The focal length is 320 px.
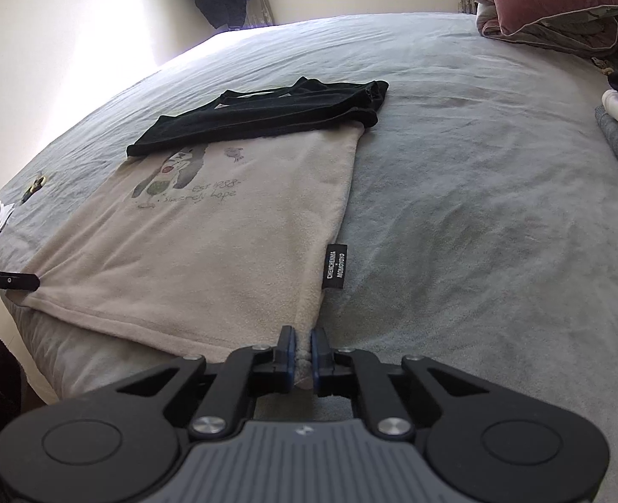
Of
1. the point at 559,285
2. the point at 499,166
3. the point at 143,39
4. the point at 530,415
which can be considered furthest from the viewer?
the point at 143,39

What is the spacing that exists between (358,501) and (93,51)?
2.360m

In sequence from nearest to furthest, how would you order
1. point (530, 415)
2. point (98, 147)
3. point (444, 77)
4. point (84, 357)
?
1. point (530, 415)
2. point (84, 357)
3. point (444, 77)
4. point (98, 147)

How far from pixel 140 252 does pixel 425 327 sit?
0.251 m

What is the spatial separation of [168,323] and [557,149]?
1.325ft

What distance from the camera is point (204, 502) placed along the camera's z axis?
0.116ft

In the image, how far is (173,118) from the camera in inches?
20.11

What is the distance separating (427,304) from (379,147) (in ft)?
0.600

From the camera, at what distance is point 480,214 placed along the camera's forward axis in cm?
21.2

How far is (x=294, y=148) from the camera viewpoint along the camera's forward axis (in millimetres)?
324

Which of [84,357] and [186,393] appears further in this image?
[84,357]

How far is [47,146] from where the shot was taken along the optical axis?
89.5 centimetres

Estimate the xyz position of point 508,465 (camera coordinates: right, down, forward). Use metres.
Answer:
(0.037, 0.038, 0.039)

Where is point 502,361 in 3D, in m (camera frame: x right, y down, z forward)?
(0.103, 0.057, 0.137)

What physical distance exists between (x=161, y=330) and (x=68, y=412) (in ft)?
0.516

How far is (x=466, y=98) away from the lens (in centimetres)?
35.5

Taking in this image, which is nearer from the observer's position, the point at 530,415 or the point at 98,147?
the point at 530,415

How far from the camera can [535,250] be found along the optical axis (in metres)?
0.178

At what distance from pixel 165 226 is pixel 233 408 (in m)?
0.265

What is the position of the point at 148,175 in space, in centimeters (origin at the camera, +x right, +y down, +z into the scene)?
(-21.8, -10.5, 38.3)

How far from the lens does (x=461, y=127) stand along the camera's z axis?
0.306m

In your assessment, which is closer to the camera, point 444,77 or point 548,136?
point 548,136

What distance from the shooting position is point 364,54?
1.950ft
